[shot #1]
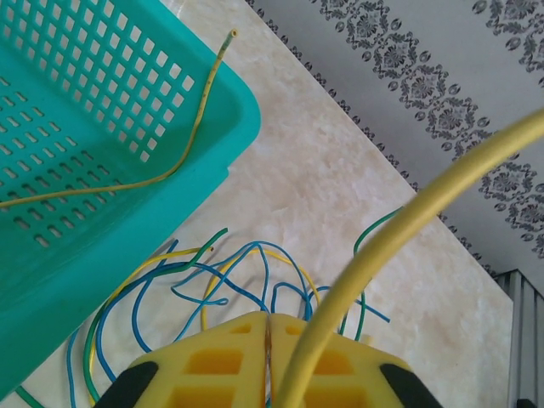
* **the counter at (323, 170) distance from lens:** 37.9 cm
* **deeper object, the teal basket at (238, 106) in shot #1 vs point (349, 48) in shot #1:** Point (349, 48) in shot #1
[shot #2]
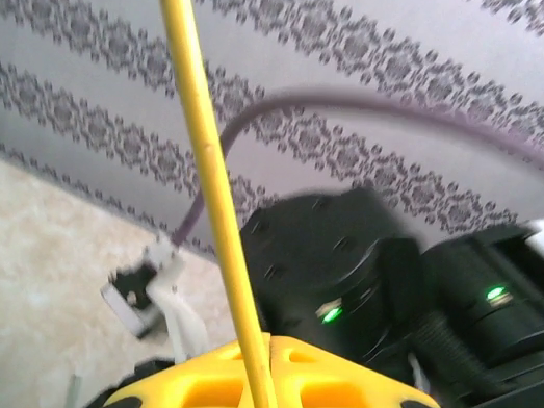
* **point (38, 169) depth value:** 66.7 cm
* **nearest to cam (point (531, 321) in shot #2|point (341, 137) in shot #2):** Point (531, 321) in shot #2
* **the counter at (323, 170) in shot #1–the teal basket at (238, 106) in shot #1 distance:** 20.5 cm
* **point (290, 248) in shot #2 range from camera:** 15.5 cm
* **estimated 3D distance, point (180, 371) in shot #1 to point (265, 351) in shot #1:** 2.1 cm
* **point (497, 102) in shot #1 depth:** 42.9 cm
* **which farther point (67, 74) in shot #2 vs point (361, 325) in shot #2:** Point (67, 74) in shot #2
